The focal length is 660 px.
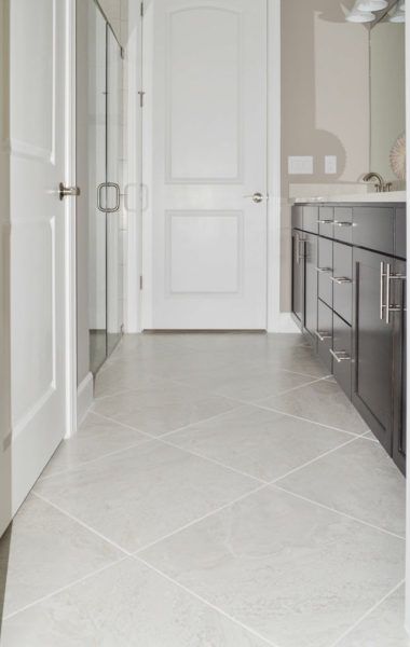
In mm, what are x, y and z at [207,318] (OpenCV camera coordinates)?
(18, -33, 4492)

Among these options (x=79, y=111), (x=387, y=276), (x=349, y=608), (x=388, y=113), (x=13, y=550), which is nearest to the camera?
(x=349, y=608)

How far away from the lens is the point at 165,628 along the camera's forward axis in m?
1.21

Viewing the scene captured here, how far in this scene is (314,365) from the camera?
3451 millimetres

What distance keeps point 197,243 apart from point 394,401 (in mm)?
2810

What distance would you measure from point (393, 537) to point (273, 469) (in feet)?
1.67

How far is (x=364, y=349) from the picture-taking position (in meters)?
2.20

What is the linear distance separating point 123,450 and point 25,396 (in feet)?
1.66

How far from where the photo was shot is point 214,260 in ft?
14.6

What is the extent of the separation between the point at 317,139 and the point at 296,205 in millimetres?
583

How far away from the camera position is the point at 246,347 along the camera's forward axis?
3928 mm

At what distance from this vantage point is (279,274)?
4441mm

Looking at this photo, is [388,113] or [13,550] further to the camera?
[388,113]

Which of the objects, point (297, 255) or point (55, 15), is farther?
point (297, 255)

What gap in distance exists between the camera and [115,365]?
3.45 metres

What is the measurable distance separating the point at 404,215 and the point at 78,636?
1230mm

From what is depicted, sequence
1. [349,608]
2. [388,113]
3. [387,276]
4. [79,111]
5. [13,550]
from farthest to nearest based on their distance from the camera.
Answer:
[388,113]
[79,111]
[387,276]
[13,550]
[349,608]

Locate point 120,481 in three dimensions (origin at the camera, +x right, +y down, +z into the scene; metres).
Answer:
(-0.24, 0.45, 1.91)

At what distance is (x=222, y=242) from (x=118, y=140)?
0.97 m

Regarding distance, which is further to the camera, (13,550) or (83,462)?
(83,462)

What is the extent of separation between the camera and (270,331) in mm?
4445

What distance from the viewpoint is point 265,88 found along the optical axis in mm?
4348

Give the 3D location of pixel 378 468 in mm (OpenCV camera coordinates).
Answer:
(523, 438, 2006)
